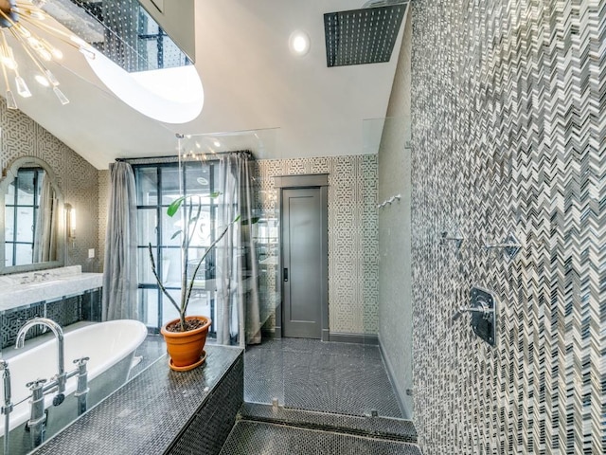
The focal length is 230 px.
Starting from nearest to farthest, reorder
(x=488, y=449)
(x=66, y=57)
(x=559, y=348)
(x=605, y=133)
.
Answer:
(x=605, y=133), (x=559, y=348), (x=488, y=449), (x=66, y=57)

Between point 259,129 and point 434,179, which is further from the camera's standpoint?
point 259,129

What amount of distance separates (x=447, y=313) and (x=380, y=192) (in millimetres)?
1783

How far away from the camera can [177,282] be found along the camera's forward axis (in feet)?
9.46

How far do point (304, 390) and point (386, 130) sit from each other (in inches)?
105

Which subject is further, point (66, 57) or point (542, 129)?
point (66, 57)

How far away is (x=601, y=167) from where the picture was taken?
42 centimetres

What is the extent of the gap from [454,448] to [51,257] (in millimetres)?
2576

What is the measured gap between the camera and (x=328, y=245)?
3.06 metres

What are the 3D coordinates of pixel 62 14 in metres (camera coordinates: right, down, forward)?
(-1.29, -1.15, 1.21)

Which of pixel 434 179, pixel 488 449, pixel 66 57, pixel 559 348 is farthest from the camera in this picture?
pixel 66 57

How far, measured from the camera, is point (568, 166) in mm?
482

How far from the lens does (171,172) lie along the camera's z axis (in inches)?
119

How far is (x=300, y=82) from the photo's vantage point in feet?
6.98

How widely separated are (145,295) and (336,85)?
2.96 meters

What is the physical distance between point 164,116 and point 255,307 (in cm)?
260

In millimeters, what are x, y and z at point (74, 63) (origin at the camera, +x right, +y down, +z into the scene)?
(-2144, -1531, 2111)

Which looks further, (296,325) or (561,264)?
(296,325)

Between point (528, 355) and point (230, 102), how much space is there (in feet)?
9.08

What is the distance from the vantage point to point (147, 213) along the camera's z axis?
2.59m

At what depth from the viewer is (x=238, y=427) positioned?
1575 mm

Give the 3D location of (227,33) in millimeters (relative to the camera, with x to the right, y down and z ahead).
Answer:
(-599, -1541, 1792)

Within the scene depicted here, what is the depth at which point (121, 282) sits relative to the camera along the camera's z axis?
2.24 m
